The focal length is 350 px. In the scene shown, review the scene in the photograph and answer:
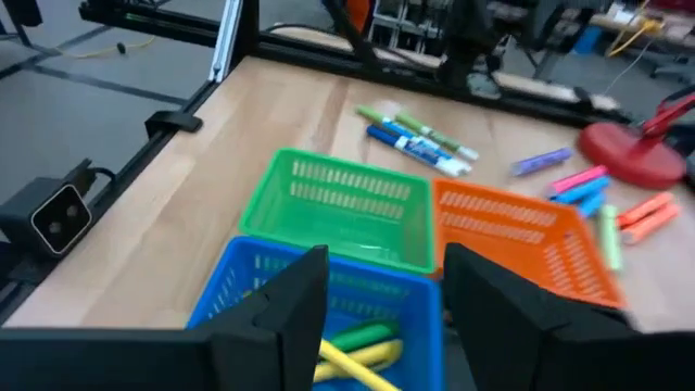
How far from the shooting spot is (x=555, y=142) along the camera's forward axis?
55.2 cm

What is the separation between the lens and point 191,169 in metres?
0.371

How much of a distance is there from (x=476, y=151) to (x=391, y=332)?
317mm

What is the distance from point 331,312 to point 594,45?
393.5cm

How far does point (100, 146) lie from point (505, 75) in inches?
60.75

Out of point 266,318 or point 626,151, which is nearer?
point 266,318

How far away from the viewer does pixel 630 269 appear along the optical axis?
380mm

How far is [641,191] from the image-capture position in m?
0.493

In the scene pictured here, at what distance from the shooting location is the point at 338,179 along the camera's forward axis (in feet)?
1.132

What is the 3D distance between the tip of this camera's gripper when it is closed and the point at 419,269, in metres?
0.161

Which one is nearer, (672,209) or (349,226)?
(349,226)

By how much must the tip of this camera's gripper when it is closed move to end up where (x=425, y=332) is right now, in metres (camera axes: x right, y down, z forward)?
(0.039, 0.071, 0.123)

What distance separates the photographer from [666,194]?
46.4 cm

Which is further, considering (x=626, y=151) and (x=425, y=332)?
(x=626, y=151)

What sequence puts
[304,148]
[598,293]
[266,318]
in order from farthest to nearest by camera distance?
[304,148] → [598,293] → [266,318]

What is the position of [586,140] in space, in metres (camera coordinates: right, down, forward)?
(0.364, -0.087, 0.539)

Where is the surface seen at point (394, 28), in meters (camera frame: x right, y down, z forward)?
(0.233, -0.876, 1.834)

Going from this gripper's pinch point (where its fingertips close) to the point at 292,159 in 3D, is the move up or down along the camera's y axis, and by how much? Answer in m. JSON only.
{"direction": "up", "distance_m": 0.055}

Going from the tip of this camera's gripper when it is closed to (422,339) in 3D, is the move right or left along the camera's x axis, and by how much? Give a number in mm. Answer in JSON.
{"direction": "right", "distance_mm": 37}

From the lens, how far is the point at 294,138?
0.442 m

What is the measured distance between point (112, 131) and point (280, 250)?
5.387 ft

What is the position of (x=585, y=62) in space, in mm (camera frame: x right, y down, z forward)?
(2070, -1183, 3078)

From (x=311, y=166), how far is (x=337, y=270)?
120 millimetres

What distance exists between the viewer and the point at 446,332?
283mm

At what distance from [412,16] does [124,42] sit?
169.8cm

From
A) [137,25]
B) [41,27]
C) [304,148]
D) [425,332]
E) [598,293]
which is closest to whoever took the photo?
[425,332]

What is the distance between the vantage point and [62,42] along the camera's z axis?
197.7cm
